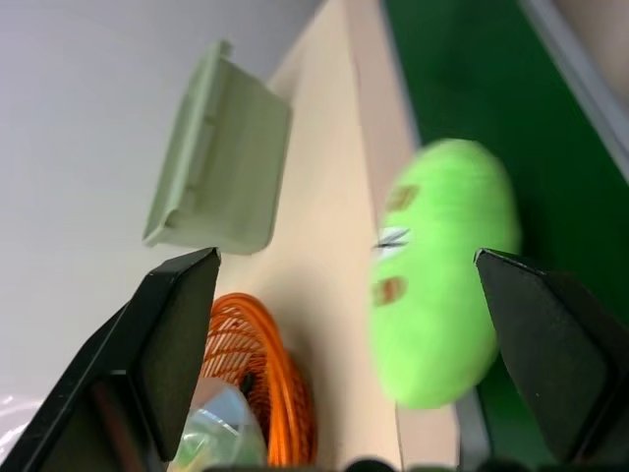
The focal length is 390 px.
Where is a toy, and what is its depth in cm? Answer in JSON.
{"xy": [442, 286], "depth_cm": 15.0}
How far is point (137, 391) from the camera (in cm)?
6.1
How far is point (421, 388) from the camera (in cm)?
15.4
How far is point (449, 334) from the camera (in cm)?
14.7
